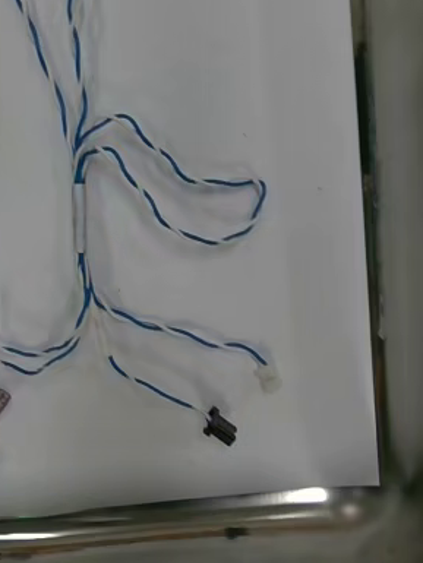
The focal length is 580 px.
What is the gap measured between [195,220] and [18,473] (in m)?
0.106

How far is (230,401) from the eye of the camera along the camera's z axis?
0.608 ft

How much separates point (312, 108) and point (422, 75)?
0.032 metres

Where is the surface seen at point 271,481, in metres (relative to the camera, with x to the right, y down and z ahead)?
(0.020, 0.068, 0.193)

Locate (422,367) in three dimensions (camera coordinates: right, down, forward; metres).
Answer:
(0.058, 0.024, 0.160)

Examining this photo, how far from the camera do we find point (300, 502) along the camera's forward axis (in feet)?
0.633

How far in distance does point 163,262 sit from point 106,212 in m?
0.022

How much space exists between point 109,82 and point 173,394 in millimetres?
96

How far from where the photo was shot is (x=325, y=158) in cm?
16.7

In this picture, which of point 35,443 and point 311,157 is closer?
point 311,157

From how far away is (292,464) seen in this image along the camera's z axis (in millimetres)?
191

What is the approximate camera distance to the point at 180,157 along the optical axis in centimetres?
16.7

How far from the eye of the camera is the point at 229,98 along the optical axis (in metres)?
0.163

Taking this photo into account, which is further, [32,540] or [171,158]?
[32,540]

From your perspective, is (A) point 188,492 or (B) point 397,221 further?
(A) point 188,492

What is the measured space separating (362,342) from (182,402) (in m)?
0.060

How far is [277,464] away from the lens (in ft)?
0.627

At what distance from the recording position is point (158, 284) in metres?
0.176

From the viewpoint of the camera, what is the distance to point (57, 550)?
0.192m

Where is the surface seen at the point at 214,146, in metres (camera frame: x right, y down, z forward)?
(0.001, -0.038, 0.166)

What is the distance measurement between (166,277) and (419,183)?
76mm
